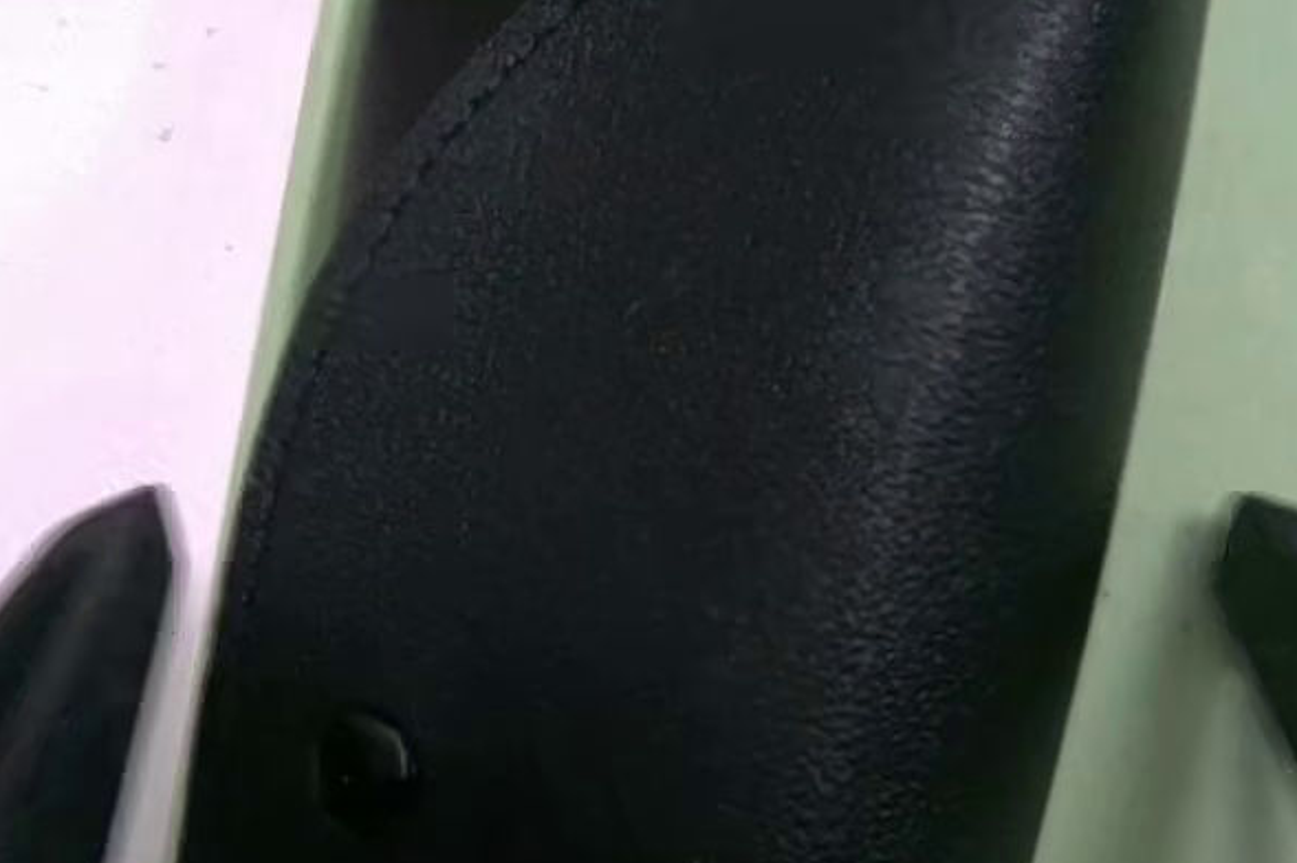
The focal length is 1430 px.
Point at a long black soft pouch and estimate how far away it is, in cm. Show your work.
Pixel: (688, 454)
Edges: (249, 471), (1079, 644)
Size in pixels = sqrt((1079 - 249)^2 + (644 - 471)^2) = 848 px
Physical size: about 6.8 cm
Distance = focal length * physical size / size in pixels = 1430 * 6.8 / 848 = 11.5 cm
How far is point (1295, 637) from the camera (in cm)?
10.9
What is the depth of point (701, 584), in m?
0.105
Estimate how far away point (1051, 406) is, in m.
0.101
